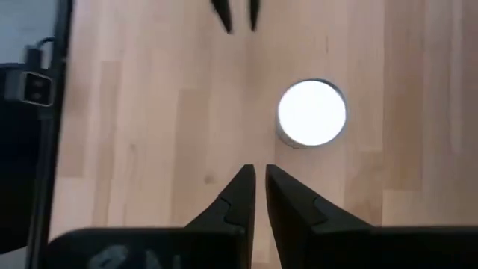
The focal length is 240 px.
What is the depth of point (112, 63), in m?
0.367
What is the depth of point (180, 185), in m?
0.342
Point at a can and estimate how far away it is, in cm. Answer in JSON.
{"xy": [312, 112], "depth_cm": 23.1}
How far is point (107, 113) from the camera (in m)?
0.363
